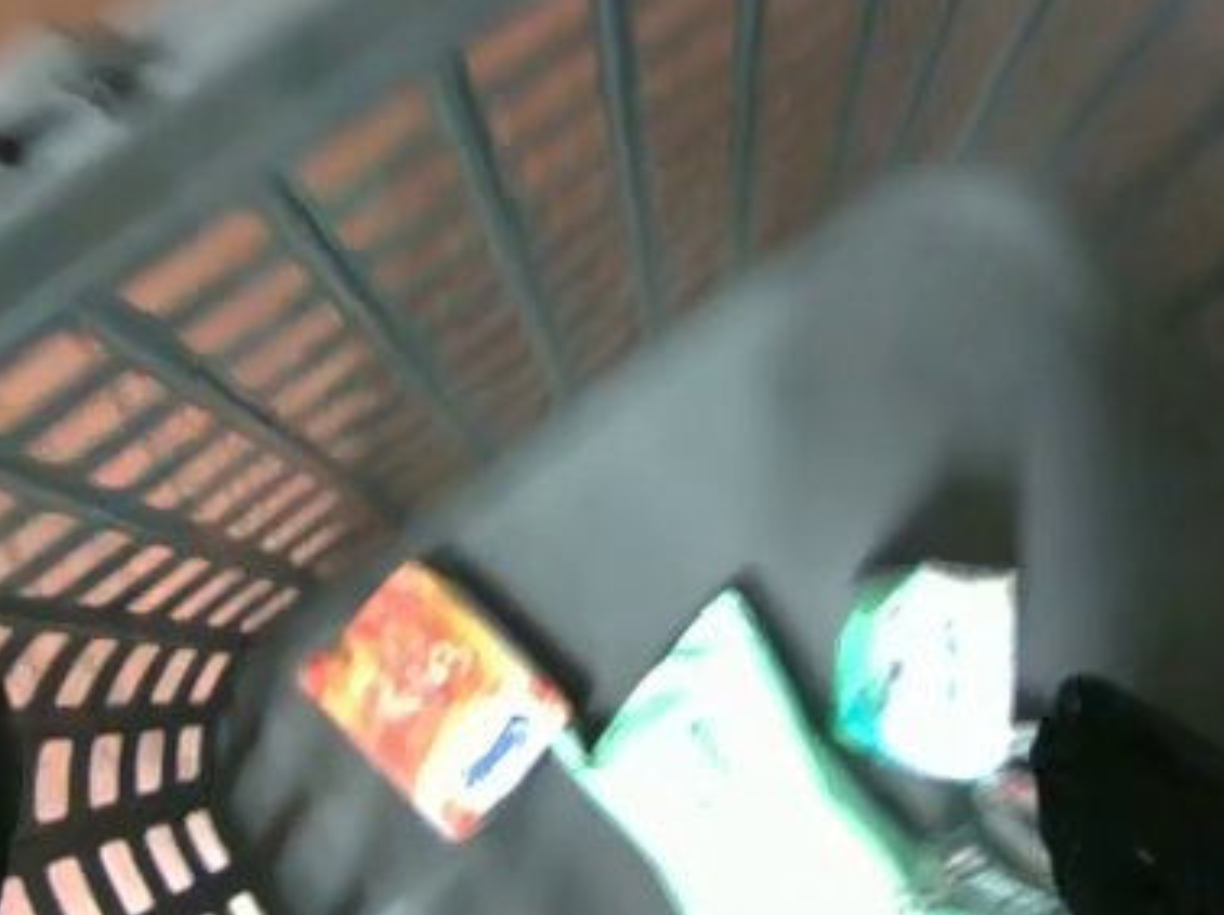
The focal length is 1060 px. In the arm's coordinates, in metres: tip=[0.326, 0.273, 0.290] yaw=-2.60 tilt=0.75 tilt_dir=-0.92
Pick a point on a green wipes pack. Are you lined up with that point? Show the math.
Green wipes pack: pixel (787, 867)
Spot straight below the gripper: (593, 701)
Error right in the picture ≈ 0.056 m
Error up in the picture ≈ -0.045 m
Picture right, in the arm's axes = (cos(yaw), sin(yaw)) = (cos(-2.60), sin(-2.60)) = (-0.857, -0.516)
Picture up, in the arm's axes = (-sin(yaw), cos(yaw)) = (0.516, -0.857)
Move = error right × picture right + error up × picture up = 0.056 × (-0.857, -0.516) + (-0.045) × (0.516, -0.857) = (-0.071, 0.010) m
Goal = tip + move = (0.326, 0.273) + (-0.071, 0.010) = (0.255, 0.283) m
Length of the move = √((-0.071)² + 0.010²) = 0.072 m
Lined up (within 0.02 m)? 0.072 ≥ 0.02, so no
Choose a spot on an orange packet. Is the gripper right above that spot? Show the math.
Orange packet: pixel (439, 705)
Spot straight below the gripper: (593, 701)
Error right in the picture ≈ -0.046 m
Error up in the picture ≈ -0.001 m
Picture right, in the arm's axes = (cos(yaw), sin(yaw)) = (cos(-2.60), sin(-2.60)) = (-0.857, -0.516)
Picture up, in the arm's axes = (-sin(yaw), cos(yaw)) = (0.516, -0.857)
Move = error right × picture right + error up × picture up = -0.046 × (-0.857, -0.516) + (-0.001) × (0.516, -0.857) = (0.039, 0.025) m
Goal = tip + move = (0.326, 0.273) + (0.039, 0.025) = (0.365, 0.298) m
Length of the move = √(0.039² + 0.025²) = 0.046 m
Lined up (within 0.02 m)? 0.046 ≥ 0.02, so no
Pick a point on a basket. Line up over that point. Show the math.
Basket: pixel (975, 102)
Spot straight below the gripper: (593, 701)
Error right in the picture ≈ 0.129 m
Error up in the picture ≈ 0.189 m
Picture right, in the arm's axes = (cos(yaw), sin(yaw)) = (cos(-2.60), sin(-2.60)) = (-0.857, -0.516)
Picture up, in the arm's axes = (-sin(yaw), cos(yaw)) = (0.516, -0.857)
Move = error right × picture right + error up × picture up = 0.129 × (-0.857, -0.516) + 0.189 × (0.516, -0.857) = (-0.013, -0.229) m
Goal = tip + move = (0.326, 0.273) + (-0.013, -0.229) = (0.313, 0.044) m
Length of the move = √((-0.013)² + (-0.229)²) = 0.229 m
Lined up already (within 0.02 m)? 0.229 ≥ 0.02, so no
